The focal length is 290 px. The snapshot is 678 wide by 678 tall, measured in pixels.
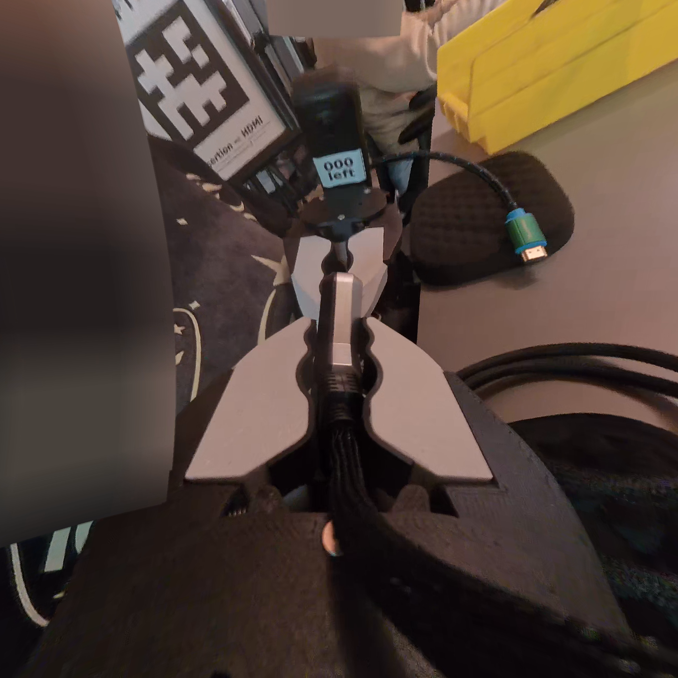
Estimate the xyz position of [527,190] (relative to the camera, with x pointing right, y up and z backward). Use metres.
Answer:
(0.159, 0.125, -0.242)

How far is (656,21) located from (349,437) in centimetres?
46.8

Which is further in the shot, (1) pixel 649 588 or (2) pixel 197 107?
(2) pixel 197 107

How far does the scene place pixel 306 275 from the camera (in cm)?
20.1

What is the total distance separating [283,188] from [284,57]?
145.8cm

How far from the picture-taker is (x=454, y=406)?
8.2 centimetres

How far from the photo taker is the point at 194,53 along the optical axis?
46.5 cm

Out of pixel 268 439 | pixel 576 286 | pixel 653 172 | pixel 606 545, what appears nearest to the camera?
pixel 268 439

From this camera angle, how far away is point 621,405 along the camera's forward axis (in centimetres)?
13.4

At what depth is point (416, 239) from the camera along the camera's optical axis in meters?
0.279

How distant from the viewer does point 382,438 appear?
0.072 meters

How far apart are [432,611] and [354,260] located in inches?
7.31

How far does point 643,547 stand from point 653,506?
1.4cm

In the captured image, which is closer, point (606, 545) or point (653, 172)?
point (606, 545)

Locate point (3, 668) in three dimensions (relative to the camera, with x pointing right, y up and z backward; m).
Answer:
(-0.139, -0.137, -0.119)

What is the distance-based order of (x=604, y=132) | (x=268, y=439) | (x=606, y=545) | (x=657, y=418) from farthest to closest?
(x=604, y=132)
(x=657, y=418)
(x=606, y=545)
(x=268, y=439)

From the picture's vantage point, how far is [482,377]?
0.556 ft

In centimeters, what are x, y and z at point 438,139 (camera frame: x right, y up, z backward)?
(16.9, 33.9, -48.6)

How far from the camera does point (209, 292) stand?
0.672 feet

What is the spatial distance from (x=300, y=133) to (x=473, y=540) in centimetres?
65.6

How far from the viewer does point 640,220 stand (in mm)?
192

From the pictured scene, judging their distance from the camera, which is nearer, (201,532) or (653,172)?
(201,532)
